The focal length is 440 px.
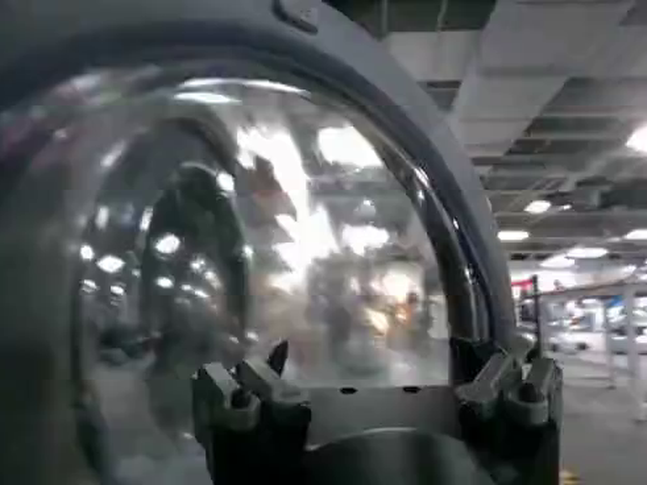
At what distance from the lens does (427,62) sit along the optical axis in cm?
516.0

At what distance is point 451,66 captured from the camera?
517.6 centimetres

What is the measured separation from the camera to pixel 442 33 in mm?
4740

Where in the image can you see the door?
[196, 252]

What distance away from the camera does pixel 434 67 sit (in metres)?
5.219
